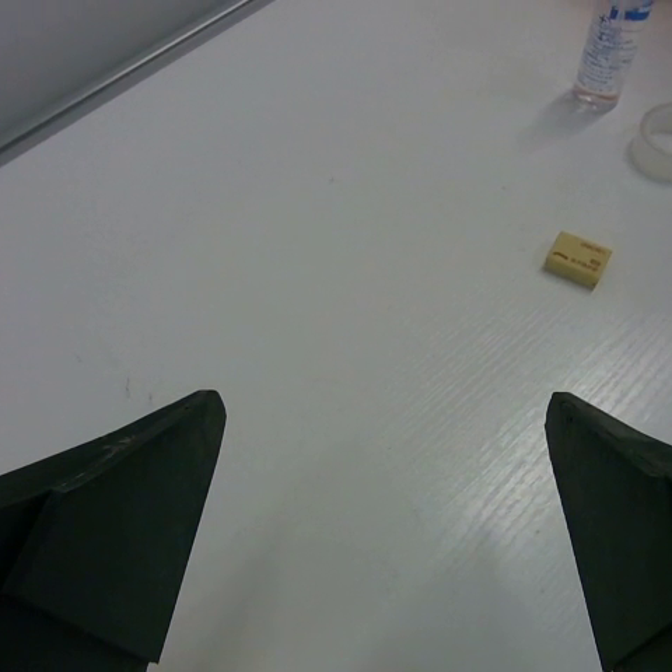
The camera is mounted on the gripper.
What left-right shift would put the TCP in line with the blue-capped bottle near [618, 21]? 13.2 centimeters to the right
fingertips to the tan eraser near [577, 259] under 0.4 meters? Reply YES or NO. YES
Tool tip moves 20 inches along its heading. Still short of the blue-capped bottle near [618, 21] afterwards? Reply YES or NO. NO
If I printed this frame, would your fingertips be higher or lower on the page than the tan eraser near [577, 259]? lower
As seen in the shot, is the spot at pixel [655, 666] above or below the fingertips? below
